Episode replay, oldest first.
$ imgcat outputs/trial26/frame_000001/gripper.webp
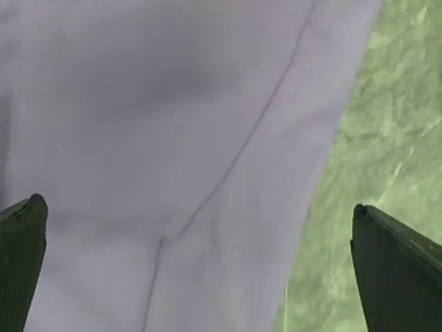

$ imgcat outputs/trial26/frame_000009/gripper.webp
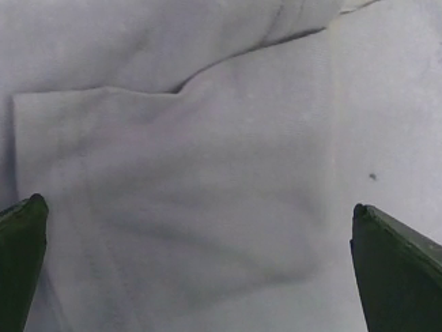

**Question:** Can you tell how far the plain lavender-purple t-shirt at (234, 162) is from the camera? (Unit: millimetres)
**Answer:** approx. 186 millimetres

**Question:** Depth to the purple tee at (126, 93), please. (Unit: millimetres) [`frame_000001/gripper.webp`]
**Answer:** approx. 271 millimetres

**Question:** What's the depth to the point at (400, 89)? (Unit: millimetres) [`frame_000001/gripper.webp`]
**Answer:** approx. 354 millimetres

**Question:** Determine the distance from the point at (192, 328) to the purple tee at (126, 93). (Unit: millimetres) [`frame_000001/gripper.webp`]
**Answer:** approx. 137 millimetres

